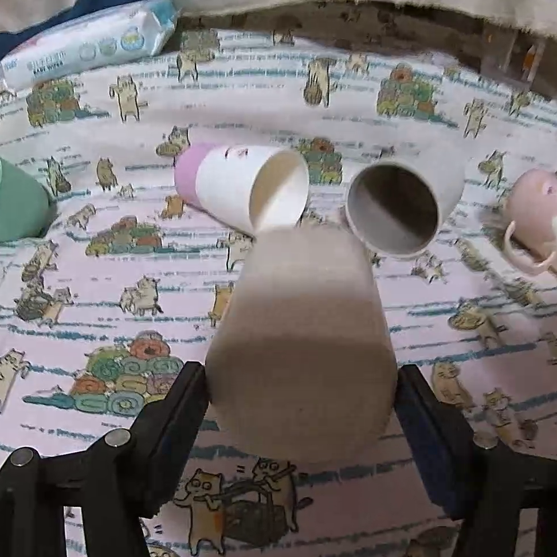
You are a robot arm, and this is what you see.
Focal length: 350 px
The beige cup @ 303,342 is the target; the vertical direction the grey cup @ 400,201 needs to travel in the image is down.
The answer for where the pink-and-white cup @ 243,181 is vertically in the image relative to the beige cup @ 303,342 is up.
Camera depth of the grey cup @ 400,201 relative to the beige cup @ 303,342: farther.
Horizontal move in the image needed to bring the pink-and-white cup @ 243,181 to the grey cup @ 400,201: right.
